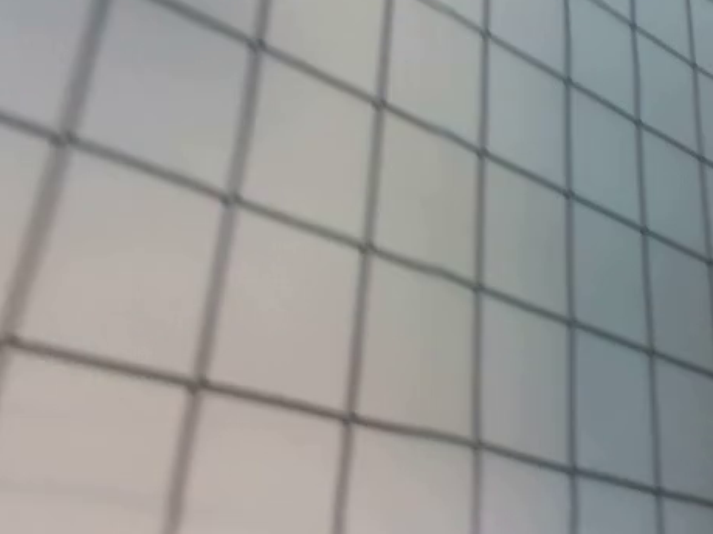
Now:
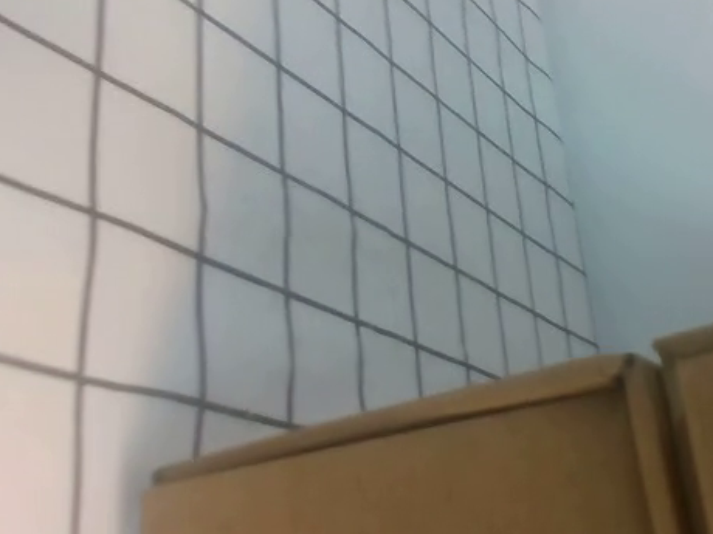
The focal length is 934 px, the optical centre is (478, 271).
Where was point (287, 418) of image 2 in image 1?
out of view
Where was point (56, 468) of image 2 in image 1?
out of view
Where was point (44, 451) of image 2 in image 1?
out of view
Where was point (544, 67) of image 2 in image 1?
out of view
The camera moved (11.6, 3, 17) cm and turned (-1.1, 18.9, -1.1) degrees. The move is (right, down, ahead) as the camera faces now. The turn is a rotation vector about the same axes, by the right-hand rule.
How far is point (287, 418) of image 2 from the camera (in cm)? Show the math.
Same point in image 1: out of view, so can't triangulate
Estimated depth ≈ 31.6 cm
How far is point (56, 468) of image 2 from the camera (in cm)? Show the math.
Same point in image 1: out of view, so can't triangulate
Estimated depth ≈ 23.6 cm
